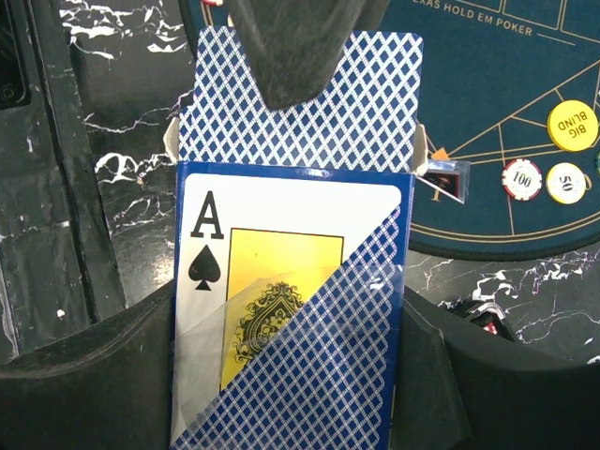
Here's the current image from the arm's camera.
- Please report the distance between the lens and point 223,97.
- Around 11.4 centimeters.
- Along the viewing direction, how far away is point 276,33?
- Maybe 7.9 centimeters.
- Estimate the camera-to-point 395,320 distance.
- The camera is 10.8 centimeters from point 395,320.
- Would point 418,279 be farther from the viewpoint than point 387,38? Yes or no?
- yes
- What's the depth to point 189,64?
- The camera is 37.4 centimeters from point 189,64.
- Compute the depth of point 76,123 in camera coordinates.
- Close to 35.9 centimeters.
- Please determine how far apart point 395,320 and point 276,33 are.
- Looks like 7.5 centimeters.
